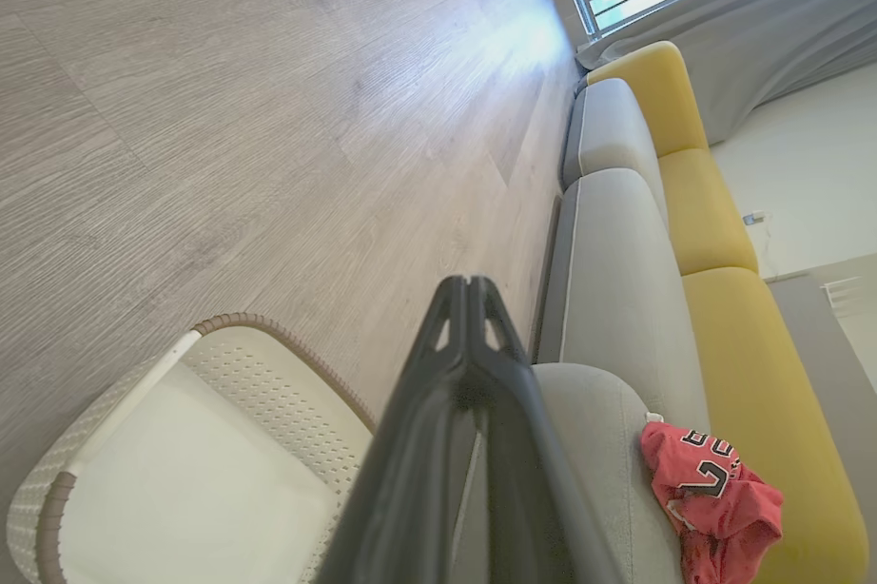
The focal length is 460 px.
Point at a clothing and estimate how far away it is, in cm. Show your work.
Position in the image: (721, 503)
Opposite edges: (669, 515), (762, 482)
Span in pixels = √((762 - 669)² + (515 - 482)²) = 99 px
True span ≈ 12.3 cm
Distance = focal length × true span / span in pixels = 460 × 12.3 / 99 = 57.2 cm
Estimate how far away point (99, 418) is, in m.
0.294
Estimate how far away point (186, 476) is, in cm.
40.4
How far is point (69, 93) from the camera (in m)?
0.461
